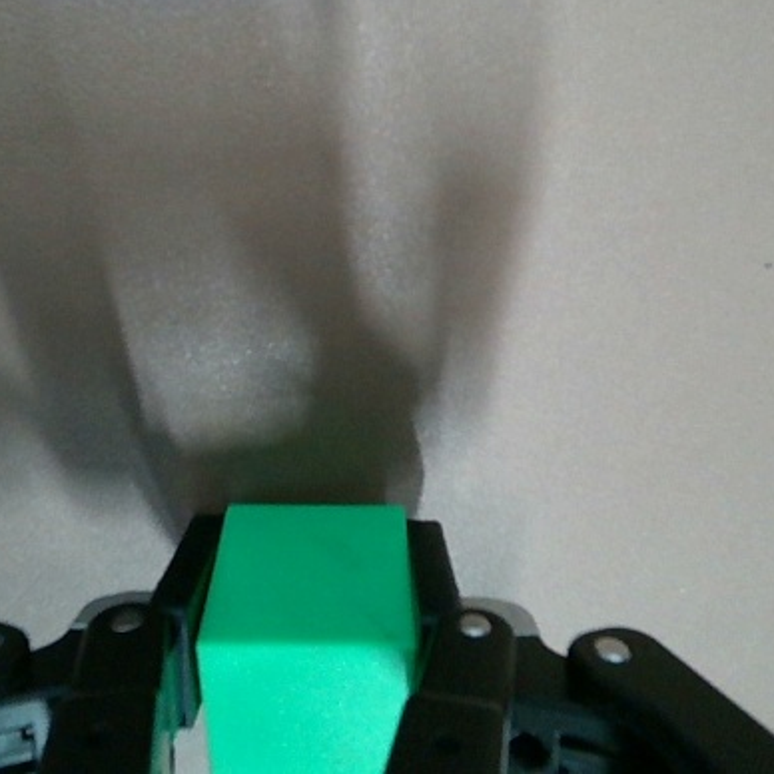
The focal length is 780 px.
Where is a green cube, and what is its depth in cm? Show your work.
Location: (308, 633)
Opposite edges: (198, 639), (415, 639)
Apparent span = 415 - 198 = 217 px
Actual span ≈ 3.3 cm
Distance = focal length * actual span / apparent span = 780 * 3.3 / 217 = 11.9 cm
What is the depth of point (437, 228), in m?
0.133
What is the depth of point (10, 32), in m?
0.111
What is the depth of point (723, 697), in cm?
9.9
